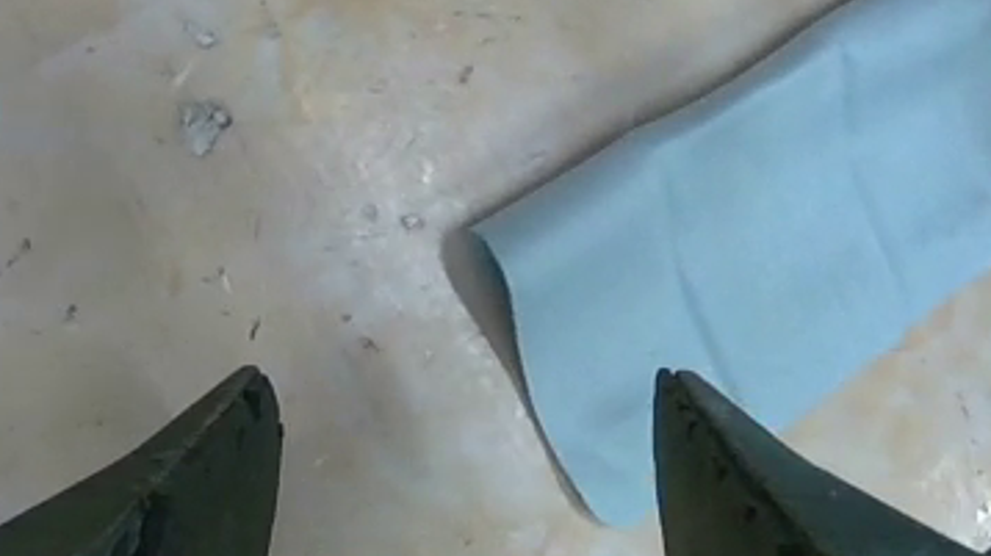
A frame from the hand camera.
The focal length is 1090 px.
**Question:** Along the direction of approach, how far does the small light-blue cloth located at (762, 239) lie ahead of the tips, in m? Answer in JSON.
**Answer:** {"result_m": 0.062}

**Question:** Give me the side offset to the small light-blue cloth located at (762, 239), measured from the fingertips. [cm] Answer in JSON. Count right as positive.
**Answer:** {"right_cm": 5.9}

